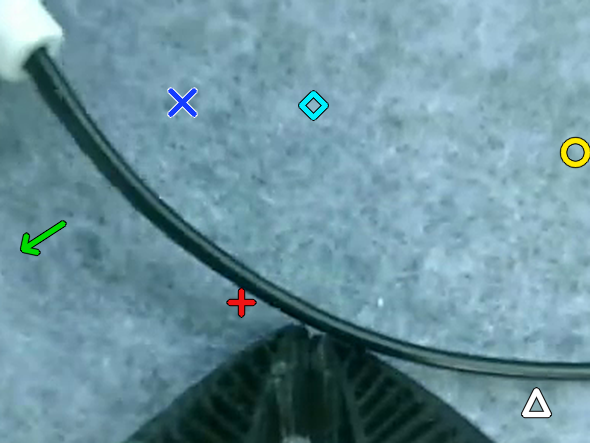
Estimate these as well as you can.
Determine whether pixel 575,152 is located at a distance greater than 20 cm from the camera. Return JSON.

{"estimate": false}

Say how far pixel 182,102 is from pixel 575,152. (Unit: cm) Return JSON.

{"estimate_cm": 7.1}

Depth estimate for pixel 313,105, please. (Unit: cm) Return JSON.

{"estimate_cm": 12.2}

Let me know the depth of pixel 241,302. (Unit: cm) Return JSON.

{"estimate_cm": 12.4}

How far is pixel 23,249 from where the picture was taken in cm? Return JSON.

{"estimate_cm": 12.5}

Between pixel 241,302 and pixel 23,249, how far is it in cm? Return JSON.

{"estimate_cm": 3.8}

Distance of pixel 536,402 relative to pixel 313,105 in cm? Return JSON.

{"estimate_cm": 6.8}

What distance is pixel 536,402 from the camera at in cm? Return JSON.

{"estimate_cm": 12.4}

